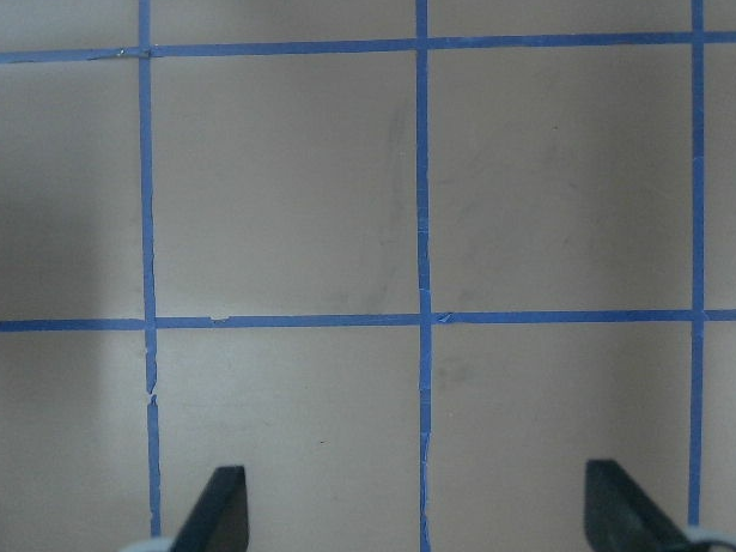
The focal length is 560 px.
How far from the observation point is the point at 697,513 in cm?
48.8

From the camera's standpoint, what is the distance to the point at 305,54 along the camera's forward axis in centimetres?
48.2

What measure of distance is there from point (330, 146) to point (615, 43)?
260mm

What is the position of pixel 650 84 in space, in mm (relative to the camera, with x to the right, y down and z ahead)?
(242, -164, 473)

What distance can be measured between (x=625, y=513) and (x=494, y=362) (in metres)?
0.370

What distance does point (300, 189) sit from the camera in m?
0.486

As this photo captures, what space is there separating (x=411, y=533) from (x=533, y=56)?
43.1cm

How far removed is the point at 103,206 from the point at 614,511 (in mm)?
480

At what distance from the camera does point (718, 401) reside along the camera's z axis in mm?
483

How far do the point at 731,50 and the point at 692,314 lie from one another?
0.227 meters

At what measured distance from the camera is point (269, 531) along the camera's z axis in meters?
0.499

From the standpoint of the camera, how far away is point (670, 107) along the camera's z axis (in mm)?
474

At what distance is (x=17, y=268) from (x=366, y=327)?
0.316 metres

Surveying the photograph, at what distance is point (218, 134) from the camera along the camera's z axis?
0.487 m

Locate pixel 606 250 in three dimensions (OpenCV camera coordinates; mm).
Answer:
(206, -22, 481)

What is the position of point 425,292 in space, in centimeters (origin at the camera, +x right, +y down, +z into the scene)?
(5.0, 1.5, 48.7)

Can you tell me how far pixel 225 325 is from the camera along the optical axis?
493mm

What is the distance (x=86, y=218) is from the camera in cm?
49.3
